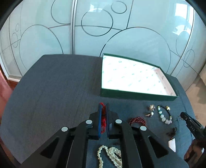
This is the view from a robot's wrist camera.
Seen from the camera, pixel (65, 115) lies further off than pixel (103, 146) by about 4 cm.
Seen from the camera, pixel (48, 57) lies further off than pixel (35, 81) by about 12 cm.
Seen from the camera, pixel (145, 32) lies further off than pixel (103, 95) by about 8 cm.
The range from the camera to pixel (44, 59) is 31 cm.
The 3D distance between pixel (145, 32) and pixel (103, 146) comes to 48 cm.
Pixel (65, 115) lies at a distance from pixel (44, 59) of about 34 cm.
